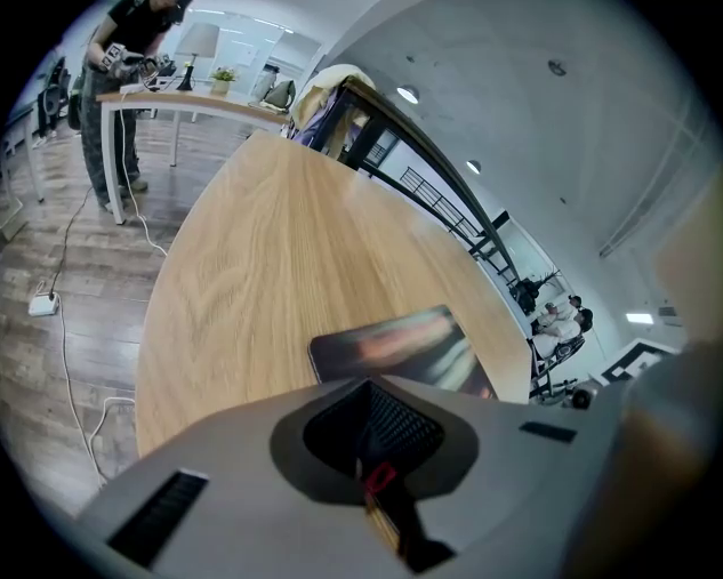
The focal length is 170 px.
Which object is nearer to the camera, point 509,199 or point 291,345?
point 291,345

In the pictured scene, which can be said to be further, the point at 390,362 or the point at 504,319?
the point at 504,319

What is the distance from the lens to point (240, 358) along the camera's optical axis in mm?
78

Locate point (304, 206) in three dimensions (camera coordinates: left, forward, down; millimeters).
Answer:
(72, 200, -105)

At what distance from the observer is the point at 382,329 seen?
0.150 meters

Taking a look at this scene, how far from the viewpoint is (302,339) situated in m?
0.105

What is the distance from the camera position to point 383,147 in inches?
208.33

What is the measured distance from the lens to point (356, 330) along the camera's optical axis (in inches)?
5.25

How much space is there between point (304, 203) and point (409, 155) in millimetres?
7431

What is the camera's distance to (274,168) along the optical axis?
0.718ft

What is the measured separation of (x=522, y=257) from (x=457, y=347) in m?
7.118

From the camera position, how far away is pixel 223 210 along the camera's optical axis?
123 mm

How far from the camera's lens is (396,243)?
0.968 feet

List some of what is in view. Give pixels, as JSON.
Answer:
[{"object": "person", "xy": [123, 69]}]

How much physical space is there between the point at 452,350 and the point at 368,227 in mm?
216

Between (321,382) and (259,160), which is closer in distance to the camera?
(321,382)

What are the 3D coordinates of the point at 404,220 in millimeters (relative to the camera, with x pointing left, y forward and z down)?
(-116, 436, -184)

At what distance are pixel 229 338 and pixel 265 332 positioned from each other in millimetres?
21
